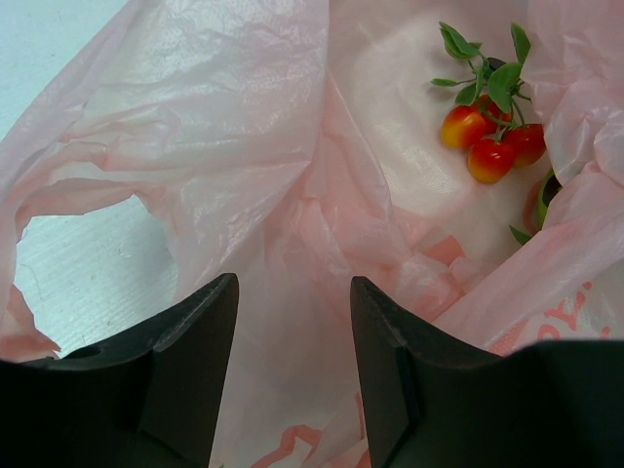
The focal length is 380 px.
<question>Camera distance of pixel <241, 435>?</question>
<answer>17.6 centimeters.</answer>
<question>Is pixel <450, 177> more than 11 centimeters from where the picture was taken? (yes/no)</question>
<answer>Yes.</answer>
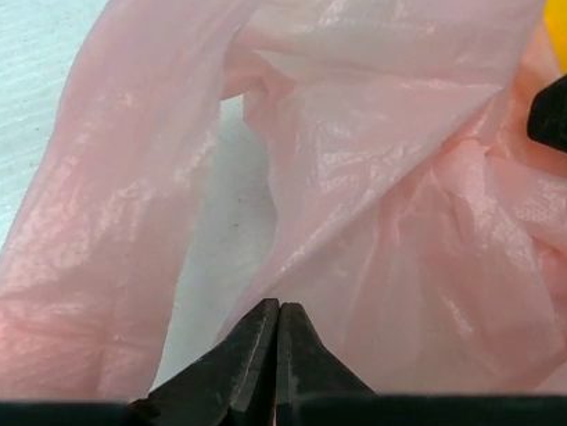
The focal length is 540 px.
<question>Camera distance of pixel <424, 373>?</question>
<answer>16.2 centimeters.</answer>
<question>Is the bag at <388, 188> more than 20 centimeters from where the picture was taken? (yes/no)</question>
<answer>No.</answer>
